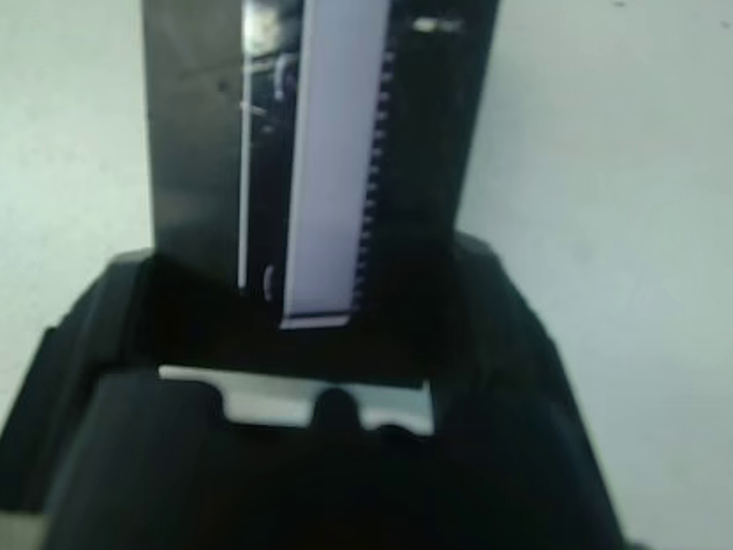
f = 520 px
Which is the far one, the spot at pixel (222, 90) or the spot at pixel (67, 293)? Tell me briefly. Answer: Probably the spot at pixel (67, 293).
I need to know if the spot at pixel (626, 245) is closer than 310 millimetres to the camera. True or false? Answer: true
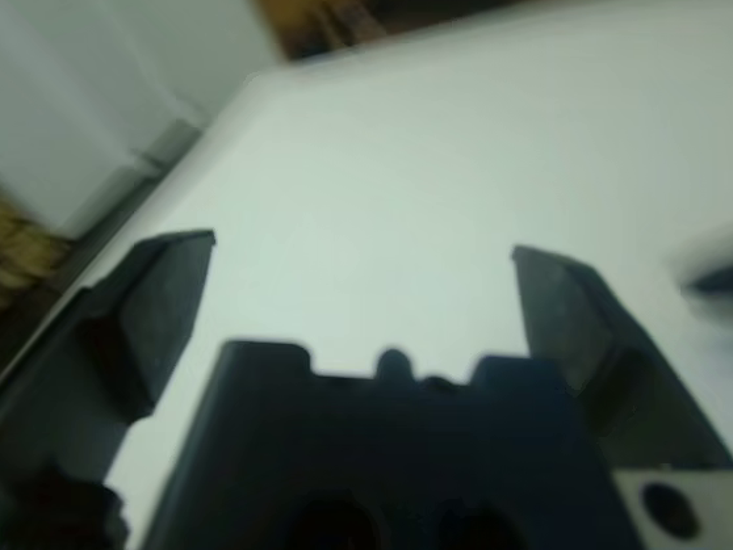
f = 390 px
Which is the far one, the spot at pixel (130, 189) or the spot at pixel (378, 248)? Tell me briefly. Answer: Probably the spot at pixel (130, 189).
I need to know if the spot at pixel (137, 200) is closer than 1000 millimetres to the camera. True or false? Answer: false
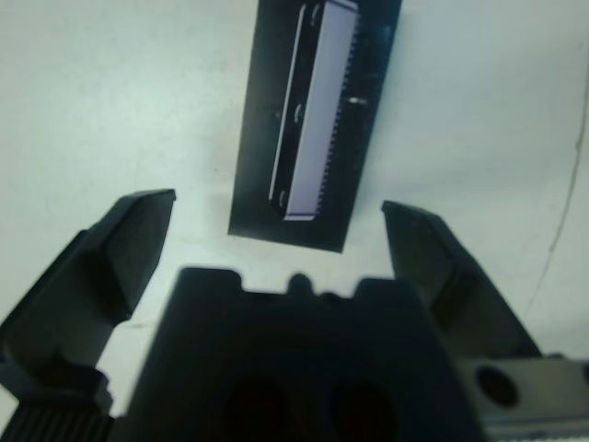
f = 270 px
I need to know if the spot at pixel (332, 268) is closer than 60 millimetres to the camera. True or false? Answer: false
